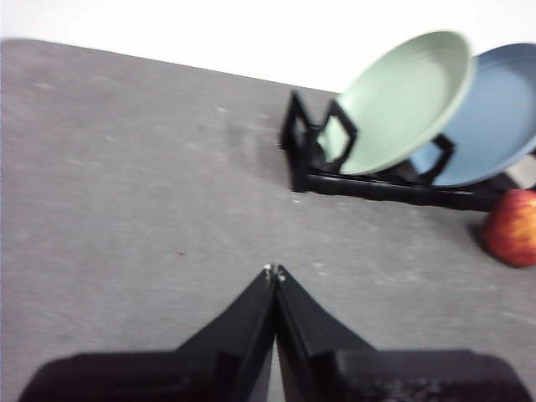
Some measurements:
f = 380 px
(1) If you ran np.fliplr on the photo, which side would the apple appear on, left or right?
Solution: left
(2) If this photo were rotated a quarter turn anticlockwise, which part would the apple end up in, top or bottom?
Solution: top
